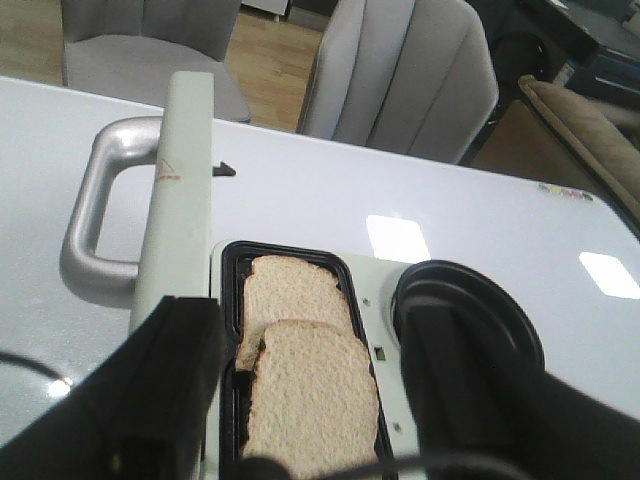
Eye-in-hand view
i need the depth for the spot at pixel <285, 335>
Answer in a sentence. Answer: The spot at pixel <285, 335> sits about 0.403 m away.
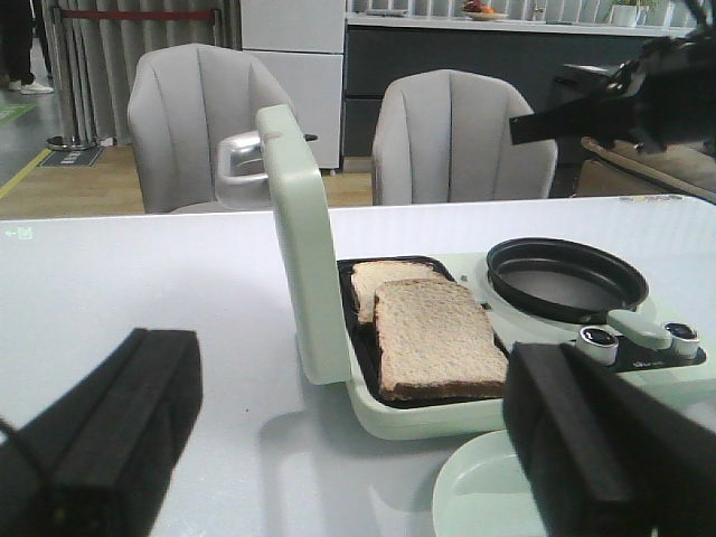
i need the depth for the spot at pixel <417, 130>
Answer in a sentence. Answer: The spot at pixel <417, 130> sits about 1.404 m away.
